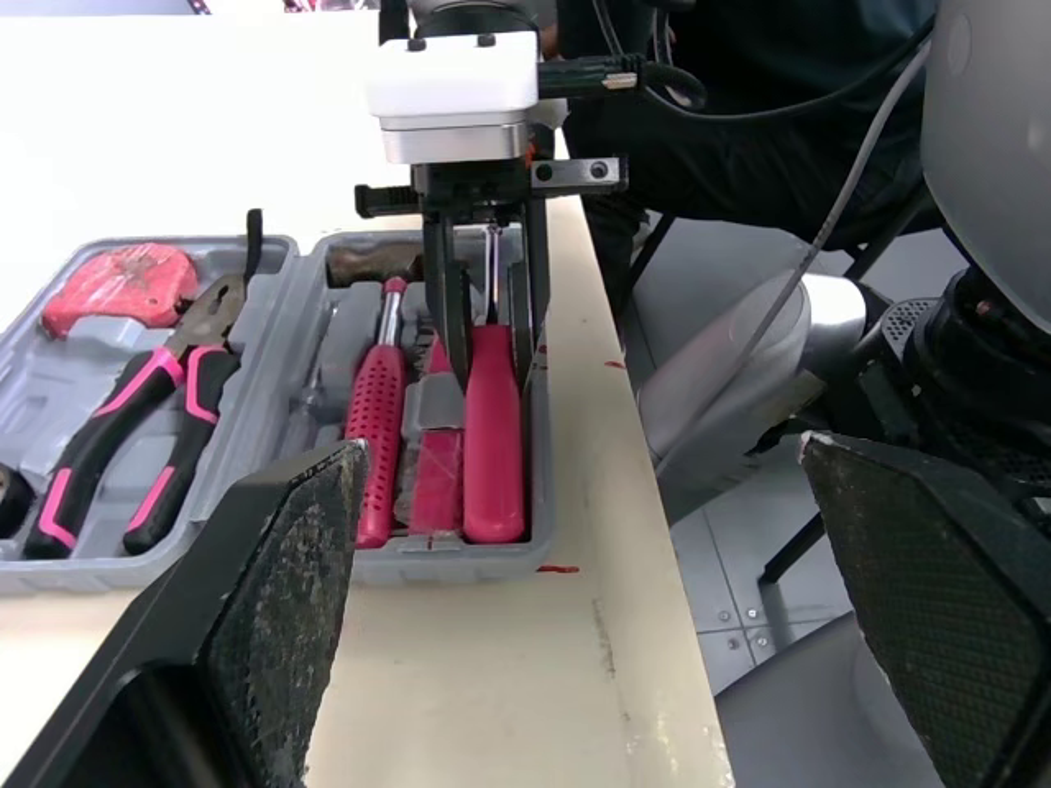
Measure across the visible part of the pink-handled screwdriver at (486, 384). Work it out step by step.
Physical span ≈ 1.8 cm
Endpoints: (468, 384), (516, 384)
Span in pixels = 516 − 468 = 48 px
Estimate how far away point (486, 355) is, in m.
0.258
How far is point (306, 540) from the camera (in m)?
0.076
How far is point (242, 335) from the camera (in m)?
0.284
